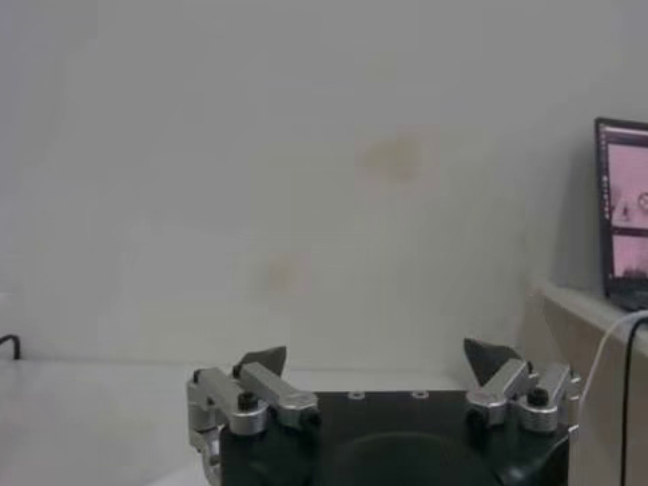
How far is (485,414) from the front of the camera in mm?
143

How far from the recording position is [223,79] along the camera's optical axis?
595 mm

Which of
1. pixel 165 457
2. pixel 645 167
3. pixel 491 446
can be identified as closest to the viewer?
pixel 491 446

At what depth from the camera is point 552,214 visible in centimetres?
63.5

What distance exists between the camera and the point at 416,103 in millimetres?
605

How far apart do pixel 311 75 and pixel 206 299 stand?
344 mm

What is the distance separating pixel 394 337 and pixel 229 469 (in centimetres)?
55.1

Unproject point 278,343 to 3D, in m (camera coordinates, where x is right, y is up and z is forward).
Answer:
(-0.065, -0.149, 0.654)

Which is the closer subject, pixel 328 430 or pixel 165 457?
pixel 328 430

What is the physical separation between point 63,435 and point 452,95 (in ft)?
2.055

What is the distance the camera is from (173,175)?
0.613 m

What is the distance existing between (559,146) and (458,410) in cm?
58.8

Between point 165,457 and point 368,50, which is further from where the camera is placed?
point 368,50

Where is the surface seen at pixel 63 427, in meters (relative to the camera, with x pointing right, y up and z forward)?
(-0.285, -0.203, 0.499)

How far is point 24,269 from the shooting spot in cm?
62.7

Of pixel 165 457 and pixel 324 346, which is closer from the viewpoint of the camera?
pixel 165 457

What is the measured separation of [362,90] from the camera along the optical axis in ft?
1.971

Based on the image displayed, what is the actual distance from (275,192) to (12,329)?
1.352 feet

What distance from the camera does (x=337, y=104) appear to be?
1.980 ft

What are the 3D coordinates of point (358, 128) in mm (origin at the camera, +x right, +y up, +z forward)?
(49, 157, 609)

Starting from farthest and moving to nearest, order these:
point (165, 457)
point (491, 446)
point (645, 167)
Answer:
point (645, 167)
point (165, 457)
point (491, 446)

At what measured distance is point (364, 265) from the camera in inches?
25.17

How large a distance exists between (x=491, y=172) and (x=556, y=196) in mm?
109
